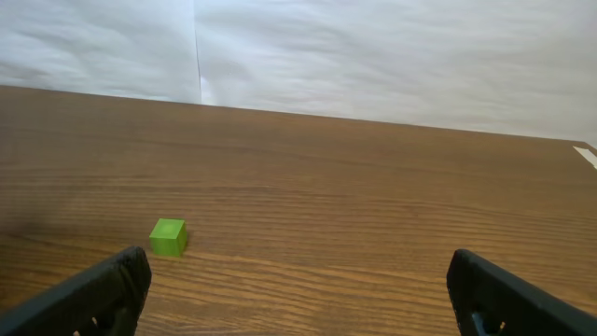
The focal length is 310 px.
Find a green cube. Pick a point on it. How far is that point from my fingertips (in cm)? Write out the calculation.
Where the fingertips would meet: at (298, 265), depth: about 9.9 cm
Green cube: at (169, 233), depth: about 29.9 cm
Ahead = object depth - fingertip depth = 29.9 - 9.9 = 20.0 cm
Right of the fingertips: about -12.6 cm
Down from the fingertips: about 3.1 cm
Distance = sqrt(ahead^2 + right^2 + down^2) = sqrt(20.0^2 + (-12.6)^2 + 3.1^2) = 23.8 cm
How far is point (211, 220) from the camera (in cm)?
35.5
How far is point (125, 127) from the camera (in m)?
0.533
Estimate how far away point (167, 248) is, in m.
0.301
